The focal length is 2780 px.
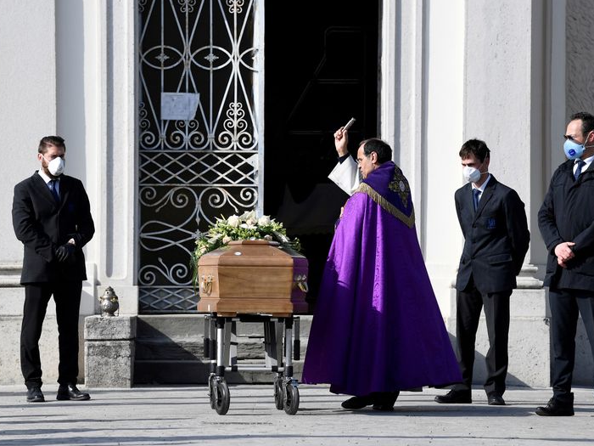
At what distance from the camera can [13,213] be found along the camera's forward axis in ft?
63.8

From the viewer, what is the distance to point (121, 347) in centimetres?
2139

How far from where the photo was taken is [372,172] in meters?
18.6

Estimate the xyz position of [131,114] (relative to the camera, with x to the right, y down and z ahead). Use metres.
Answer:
(-1.36, -0.89, 22.84)

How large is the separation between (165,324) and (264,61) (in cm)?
242

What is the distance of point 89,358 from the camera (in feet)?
69.9

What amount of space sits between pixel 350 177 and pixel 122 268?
4.01 metres

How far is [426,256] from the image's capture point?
23046 millimetres

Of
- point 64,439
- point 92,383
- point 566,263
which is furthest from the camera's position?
point 92,383

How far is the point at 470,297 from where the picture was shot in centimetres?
1984

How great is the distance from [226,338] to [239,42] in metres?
6.15

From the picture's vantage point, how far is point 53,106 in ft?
73.8

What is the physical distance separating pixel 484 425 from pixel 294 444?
8.20ft

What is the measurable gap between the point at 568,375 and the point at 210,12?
6714 millimetres

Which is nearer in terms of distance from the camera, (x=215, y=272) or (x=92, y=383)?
(x=215, y=272)

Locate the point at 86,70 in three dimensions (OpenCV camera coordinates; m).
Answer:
(-1.72, -1.25, 22.77)

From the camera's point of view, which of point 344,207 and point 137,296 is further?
point 137,296

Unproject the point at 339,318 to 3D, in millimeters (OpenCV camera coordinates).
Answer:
(274, 620, 18172)

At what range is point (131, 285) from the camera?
898 inches

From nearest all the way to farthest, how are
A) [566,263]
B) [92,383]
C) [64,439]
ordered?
[64,439] → [566,263] → [92,383]

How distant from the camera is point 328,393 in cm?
2112

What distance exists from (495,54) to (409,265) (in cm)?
470

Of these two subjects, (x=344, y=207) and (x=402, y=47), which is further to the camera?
(x=402, y=47)
